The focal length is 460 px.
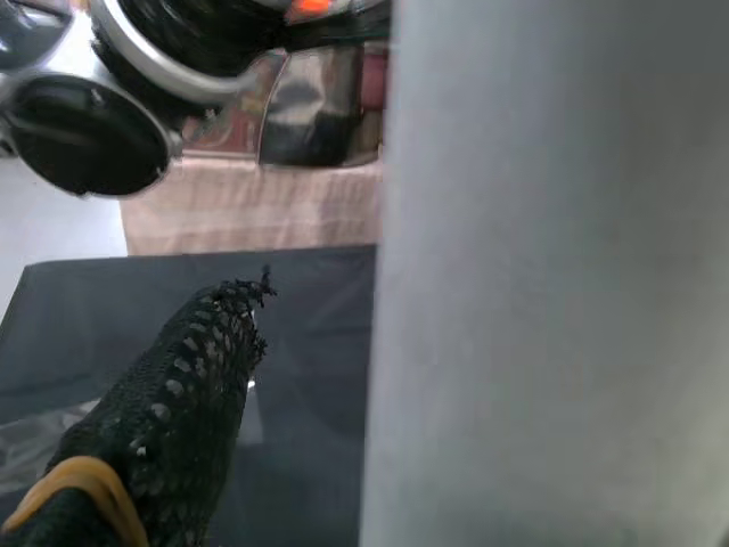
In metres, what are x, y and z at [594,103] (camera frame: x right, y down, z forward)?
(0.026, -0.019, 0.051)

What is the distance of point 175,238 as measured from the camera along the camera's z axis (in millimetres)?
755

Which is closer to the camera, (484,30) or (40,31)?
(484,30)

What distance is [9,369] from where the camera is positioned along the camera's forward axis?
12.44 inches

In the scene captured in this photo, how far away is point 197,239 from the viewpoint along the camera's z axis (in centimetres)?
76.8

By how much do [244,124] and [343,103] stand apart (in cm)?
16.8

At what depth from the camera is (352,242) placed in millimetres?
870

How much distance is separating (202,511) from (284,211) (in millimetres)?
758

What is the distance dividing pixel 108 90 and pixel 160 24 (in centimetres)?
3.7

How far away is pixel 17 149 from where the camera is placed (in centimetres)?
19.9

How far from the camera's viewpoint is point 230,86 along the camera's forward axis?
19.4 centimetres

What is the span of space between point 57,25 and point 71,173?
0.062 m

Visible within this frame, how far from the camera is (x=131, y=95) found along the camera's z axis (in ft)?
0.620

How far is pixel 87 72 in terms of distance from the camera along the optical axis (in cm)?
18.2

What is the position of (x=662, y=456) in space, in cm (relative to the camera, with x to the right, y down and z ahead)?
(3.4, 2.1, 5.2)

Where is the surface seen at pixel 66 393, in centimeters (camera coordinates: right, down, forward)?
(-19.7, 8.1, 30.3)

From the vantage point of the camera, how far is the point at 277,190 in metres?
0.781

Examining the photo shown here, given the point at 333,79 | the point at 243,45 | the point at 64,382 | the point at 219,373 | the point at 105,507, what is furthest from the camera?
the point at 333,79

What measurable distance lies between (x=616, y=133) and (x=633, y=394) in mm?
30

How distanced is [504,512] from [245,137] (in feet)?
2.481

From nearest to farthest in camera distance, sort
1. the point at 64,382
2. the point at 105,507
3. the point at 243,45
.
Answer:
the point at 105,507 < the point at 243,45 < the point at 64,382

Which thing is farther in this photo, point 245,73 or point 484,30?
point 245,73

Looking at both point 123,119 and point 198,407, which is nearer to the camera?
point 198,407
